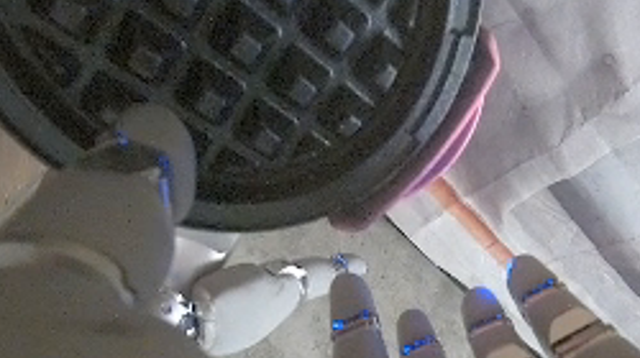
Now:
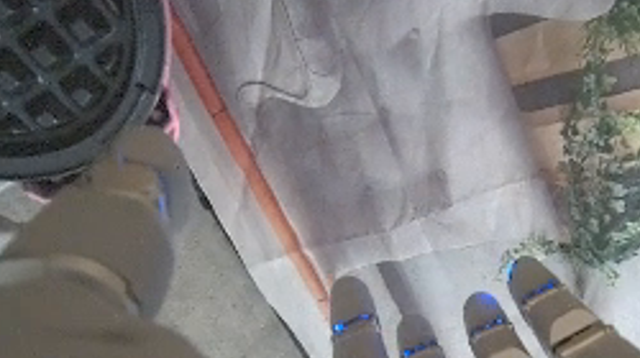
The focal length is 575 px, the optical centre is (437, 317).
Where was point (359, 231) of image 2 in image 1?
[522, 157]
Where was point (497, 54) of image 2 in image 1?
out of view
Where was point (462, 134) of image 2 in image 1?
out of view
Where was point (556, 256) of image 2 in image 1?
out of view
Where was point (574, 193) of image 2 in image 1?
out of view
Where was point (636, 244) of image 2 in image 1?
out of view
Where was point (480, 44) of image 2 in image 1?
out of view
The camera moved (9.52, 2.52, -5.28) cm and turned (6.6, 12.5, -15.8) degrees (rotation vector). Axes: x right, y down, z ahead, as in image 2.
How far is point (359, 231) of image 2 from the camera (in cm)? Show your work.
In image 1: (522, 157)
Lens distortion: small, but non-square pixels can throw off triangulation
Estimated depth ≈ 83.8 cm
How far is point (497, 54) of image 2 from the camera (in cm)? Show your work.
In image 1: out of view, so can't triangulate
Estimated depth ≈ 63.8 cm
